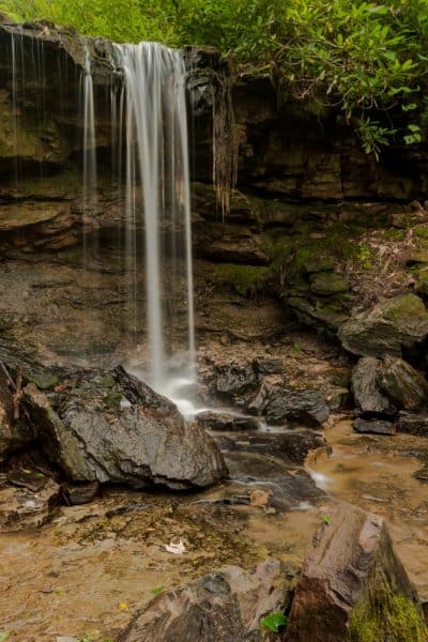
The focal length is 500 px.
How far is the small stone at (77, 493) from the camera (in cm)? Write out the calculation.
Endpoints: (60, 494), (98, 492)
Real size ≈ 35.0 cm
Apparent size = √((98 - 60)² + (494 - 492)²) = 38 px
Distance from the camera = focal length × real size / apparent size = 500 × 35.0 / 38 = 460.5 cm
